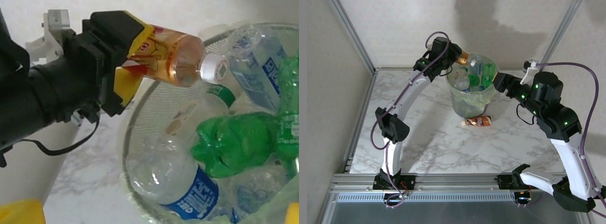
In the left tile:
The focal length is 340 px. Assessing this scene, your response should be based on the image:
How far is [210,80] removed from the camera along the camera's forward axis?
0.335 m

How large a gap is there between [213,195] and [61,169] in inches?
26.70

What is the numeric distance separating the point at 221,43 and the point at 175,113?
0.374ft

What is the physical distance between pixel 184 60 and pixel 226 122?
78 mm

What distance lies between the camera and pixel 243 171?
34.0cm

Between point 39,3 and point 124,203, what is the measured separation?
1.586 feet

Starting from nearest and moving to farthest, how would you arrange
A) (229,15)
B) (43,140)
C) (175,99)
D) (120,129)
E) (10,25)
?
(120,129), (175,99), (229,15), (10,25), (43,140)

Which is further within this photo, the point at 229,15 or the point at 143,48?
the point at 229,15

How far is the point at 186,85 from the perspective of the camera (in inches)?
14.41

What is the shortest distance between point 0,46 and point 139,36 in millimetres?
132

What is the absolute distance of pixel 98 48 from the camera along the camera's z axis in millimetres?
324

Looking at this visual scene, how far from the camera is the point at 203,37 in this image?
44.5 cm

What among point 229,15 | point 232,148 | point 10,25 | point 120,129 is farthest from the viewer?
point 10,25

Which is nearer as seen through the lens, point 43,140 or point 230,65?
point 230,65

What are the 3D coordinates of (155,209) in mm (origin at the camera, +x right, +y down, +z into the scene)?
(6, 92, 325)

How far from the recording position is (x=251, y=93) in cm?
40.8

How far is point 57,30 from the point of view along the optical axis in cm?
37.0

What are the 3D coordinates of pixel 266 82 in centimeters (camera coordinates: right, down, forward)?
(13.3, -3.3, 37.3)

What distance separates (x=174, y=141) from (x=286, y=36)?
184 millimetres

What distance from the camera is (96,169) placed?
85.9 cm

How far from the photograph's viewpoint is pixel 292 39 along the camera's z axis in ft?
1.230

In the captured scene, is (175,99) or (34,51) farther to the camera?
(175,99)

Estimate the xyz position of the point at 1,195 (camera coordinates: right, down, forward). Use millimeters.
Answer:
(-375, 212, 880)
